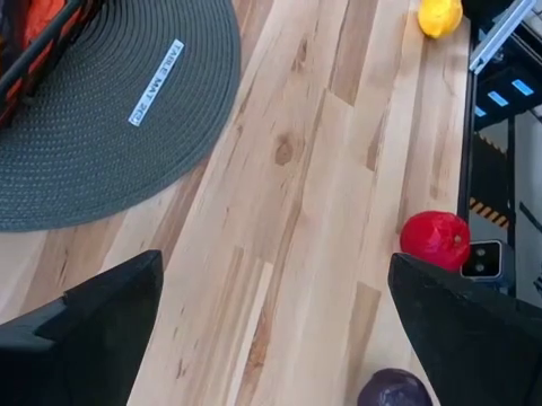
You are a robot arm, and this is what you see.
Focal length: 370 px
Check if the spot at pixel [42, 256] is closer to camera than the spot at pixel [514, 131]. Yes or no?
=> Yes.
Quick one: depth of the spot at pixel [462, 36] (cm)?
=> 58.4 centimetres.
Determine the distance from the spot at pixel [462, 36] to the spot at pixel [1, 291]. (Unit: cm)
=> 67.2 centimetres.
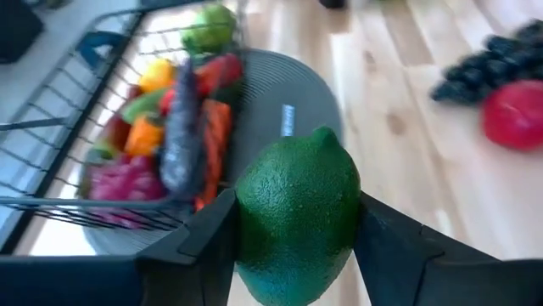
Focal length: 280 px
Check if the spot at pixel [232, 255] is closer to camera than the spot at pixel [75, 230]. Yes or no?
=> Yes.
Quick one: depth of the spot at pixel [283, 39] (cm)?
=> 47.0 centimetres.
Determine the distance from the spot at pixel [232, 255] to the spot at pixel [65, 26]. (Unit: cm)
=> 374.1 centimetres.
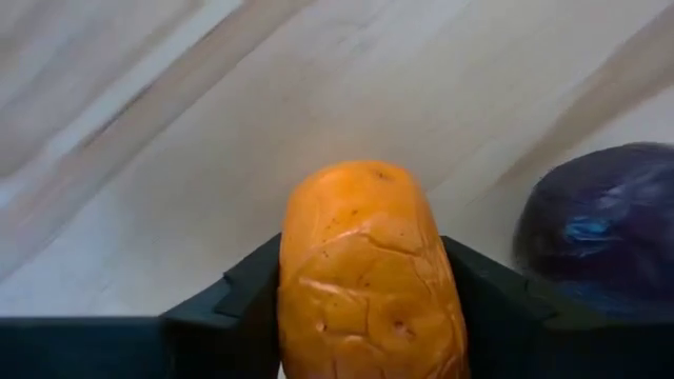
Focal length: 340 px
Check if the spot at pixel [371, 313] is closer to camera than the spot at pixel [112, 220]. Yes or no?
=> Yes.
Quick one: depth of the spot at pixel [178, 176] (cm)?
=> 11.1 centimetres.
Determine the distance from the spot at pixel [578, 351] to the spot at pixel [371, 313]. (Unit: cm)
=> 3.4 centimetres.
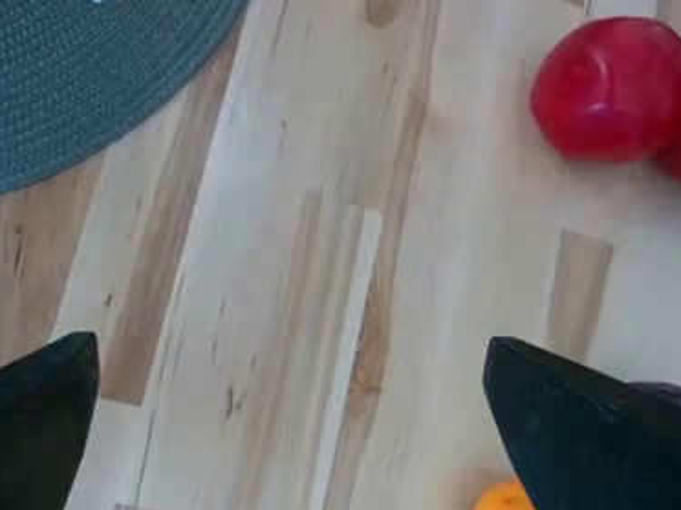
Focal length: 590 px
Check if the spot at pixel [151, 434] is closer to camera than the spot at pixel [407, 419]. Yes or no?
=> Yes.
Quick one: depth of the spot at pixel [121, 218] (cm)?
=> 25.0 centimetres.
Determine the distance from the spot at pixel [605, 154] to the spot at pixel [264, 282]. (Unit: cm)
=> 17.3 centimetres.
